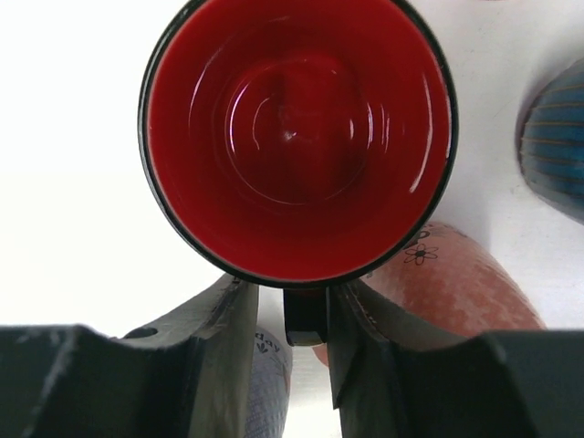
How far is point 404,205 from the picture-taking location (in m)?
0.112

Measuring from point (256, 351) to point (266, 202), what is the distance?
8.9cm

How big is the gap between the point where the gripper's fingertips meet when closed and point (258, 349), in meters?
0.068

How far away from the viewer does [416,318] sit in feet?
0.273

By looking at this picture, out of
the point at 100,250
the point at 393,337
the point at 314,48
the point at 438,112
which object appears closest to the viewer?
the point at 393,337

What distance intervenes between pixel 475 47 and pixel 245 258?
0.149m

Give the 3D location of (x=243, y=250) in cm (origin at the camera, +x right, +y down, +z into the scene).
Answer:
(-1.6, 0.9, 11.5)

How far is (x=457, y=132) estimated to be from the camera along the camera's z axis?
9.9 cm

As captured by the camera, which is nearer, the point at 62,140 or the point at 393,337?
the point at 393,337

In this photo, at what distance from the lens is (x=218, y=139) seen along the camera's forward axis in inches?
5.20

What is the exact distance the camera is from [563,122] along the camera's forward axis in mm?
143

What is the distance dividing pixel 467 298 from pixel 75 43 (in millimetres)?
206

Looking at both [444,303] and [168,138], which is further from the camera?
[444,303]

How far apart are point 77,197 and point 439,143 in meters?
0.181

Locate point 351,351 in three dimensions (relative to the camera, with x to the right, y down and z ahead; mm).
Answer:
(15, 33, 91)

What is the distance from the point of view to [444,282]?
0.452ft

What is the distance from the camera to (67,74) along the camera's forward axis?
0.172 m

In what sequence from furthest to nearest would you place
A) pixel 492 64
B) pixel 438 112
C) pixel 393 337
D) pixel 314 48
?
pixel 492 64 → pixel 314 48 → pixel 438 112 → pixel 393 337

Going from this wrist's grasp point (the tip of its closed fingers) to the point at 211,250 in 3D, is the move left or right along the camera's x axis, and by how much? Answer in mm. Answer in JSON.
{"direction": "left", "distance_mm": 23}

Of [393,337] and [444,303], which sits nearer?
[393,337]

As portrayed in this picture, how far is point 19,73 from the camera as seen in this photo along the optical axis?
0.567 ft

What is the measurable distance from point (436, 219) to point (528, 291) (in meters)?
0.071

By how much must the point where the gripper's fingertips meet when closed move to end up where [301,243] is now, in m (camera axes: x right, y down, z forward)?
(0.004, -0.011, -0.025)

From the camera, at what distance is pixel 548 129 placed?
15.1 cm

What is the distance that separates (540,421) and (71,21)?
21.6 cm

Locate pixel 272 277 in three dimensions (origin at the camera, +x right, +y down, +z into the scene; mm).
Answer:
(-6, 16, 107)

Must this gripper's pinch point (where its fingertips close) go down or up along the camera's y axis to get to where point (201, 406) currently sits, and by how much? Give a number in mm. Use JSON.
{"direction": "down", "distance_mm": 19}
